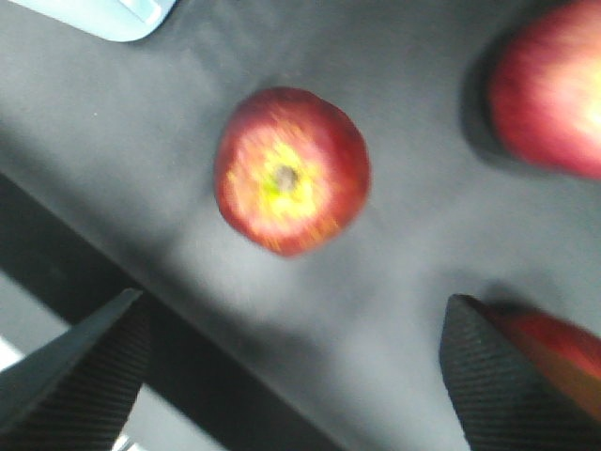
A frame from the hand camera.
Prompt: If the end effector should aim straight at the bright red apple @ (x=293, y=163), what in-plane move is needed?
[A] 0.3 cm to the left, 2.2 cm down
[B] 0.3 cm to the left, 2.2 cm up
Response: [B]

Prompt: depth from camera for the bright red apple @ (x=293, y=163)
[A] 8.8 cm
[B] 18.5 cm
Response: [B]

